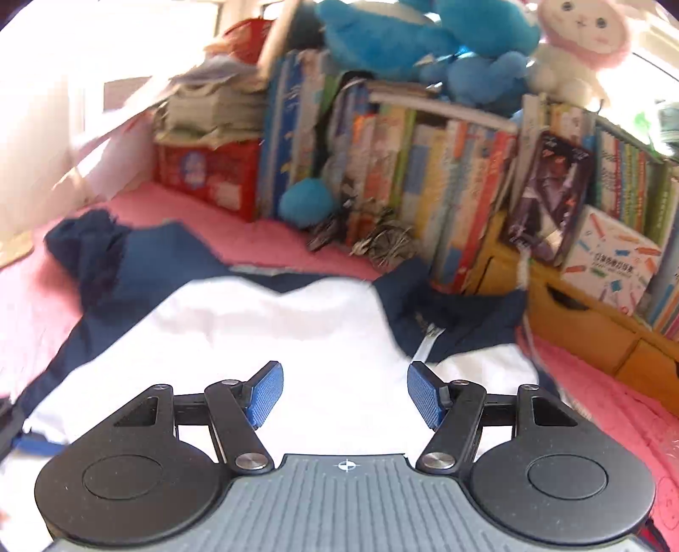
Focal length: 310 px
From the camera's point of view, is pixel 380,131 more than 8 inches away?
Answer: yes
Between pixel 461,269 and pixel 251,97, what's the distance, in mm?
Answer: roughly 414 millimetres
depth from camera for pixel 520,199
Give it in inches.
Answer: The camera is 13.2 inches from pixel 520,199.
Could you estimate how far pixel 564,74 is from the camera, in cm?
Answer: It's roughly 26.8 centimetres from the lens.
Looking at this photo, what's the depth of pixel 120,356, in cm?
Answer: Roughly 21.8 centimetres from the viewpoint.
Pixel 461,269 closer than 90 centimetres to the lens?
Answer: yes
